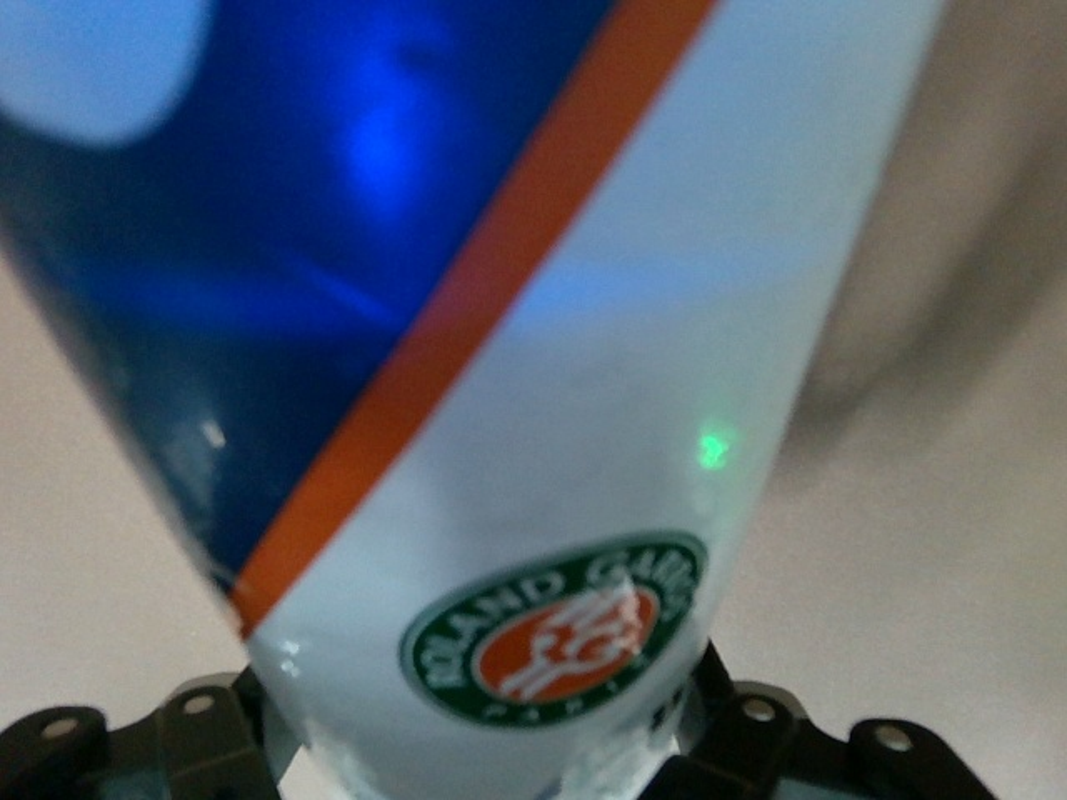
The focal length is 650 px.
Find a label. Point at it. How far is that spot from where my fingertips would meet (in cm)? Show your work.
Where the fingertips would meet: at (498, 651), depth ≈ 16.4 cm
Label: at (527, 649), depth ≈ 8.5 cm
Ahead = object depth - fingertip depth = 8.5 - 16.4 = -7.9 cm
Right of the fingertips ≈ 0.9 cm
Down from the fingertips ≈ -3.0 cm
Total distance = √(ahead² + right² + down²) = √((-7.9)² + 0.9² + (-3.0)²) = 8.5 cm
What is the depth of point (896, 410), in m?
0.126
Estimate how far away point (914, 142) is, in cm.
9.2
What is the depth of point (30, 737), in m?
0.097
